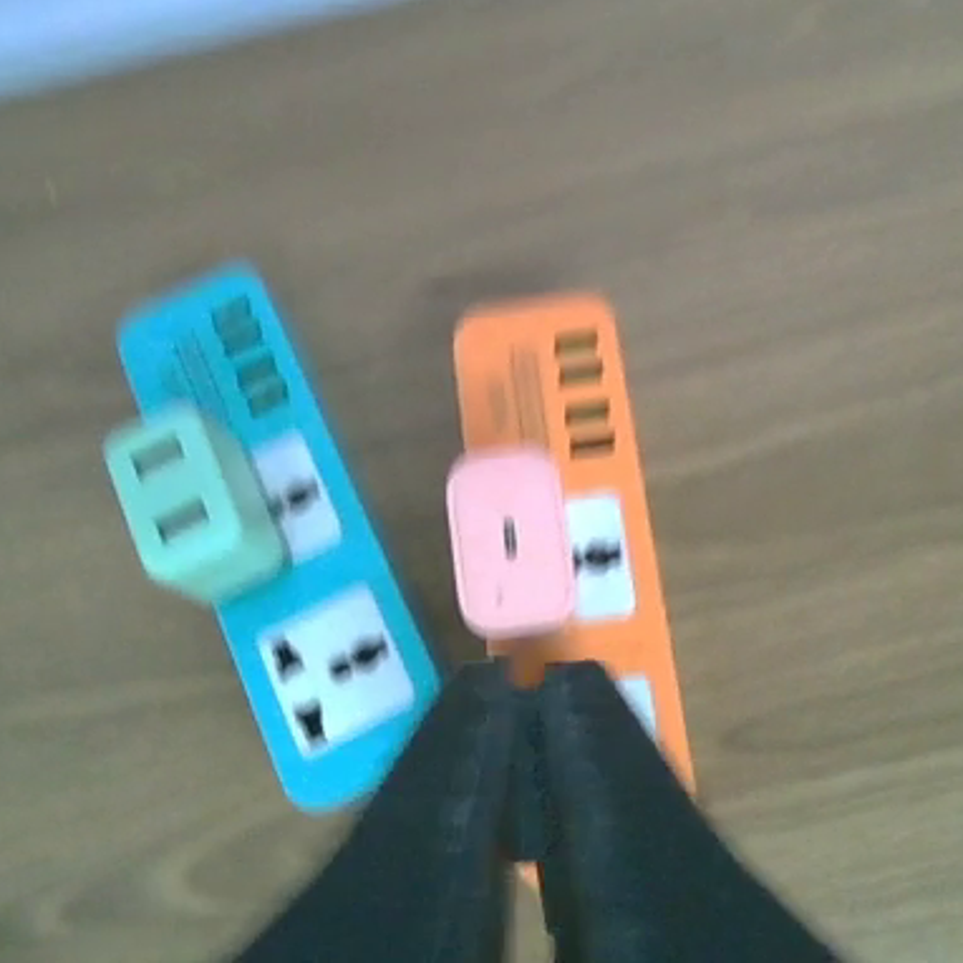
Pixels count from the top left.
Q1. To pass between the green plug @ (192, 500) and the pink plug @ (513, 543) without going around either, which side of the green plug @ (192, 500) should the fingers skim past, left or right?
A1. Right

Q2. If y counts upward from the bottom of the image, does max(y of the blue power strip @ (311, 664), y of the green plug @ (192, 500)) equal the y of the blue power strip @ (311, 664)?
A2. No

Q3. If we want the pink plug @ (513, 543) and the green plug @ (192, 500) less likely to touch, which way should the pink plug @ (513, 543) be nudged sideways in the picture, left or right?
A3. Right

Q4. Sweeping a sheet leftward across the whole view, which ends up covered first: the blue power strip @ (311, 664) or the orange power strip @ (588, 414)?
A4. The orange power strip

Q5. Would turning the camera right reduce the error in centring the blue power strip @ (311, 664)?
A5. No

